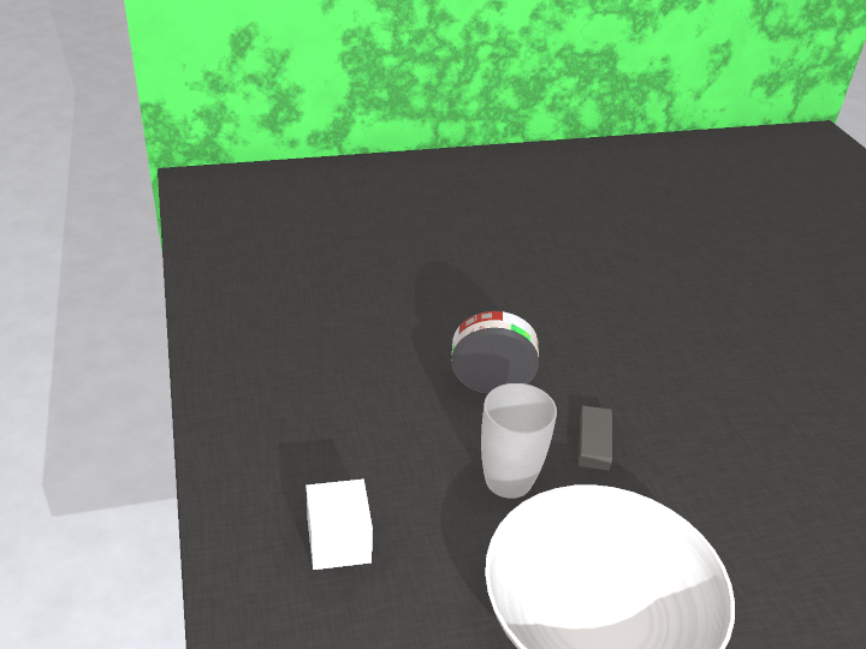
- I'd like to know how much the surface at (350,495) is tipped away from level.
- Around 0°
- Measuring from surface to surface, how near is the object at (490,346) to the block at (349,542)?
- Around 17.5 cm
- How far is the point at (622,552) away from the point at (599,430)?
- Around 13.5 cm
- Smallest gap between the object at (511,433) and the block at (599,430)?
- Around 4.4 cm
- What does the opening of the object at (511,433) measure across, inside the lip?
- Around 5.8 cm
